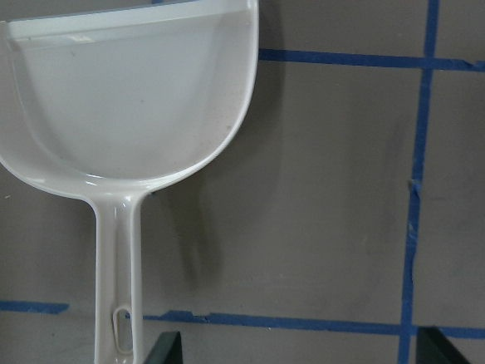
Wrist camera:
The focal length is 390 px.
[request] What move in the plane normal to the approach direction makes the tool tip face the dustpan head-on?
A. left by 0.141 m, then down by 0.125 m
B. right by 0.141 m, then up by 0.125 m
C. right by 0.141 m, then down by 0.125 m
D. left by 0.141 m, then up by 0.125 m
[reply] D
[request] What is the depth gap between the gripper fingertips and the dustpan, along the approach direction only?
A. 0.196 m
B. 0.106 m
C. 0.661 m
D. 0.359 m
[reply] A
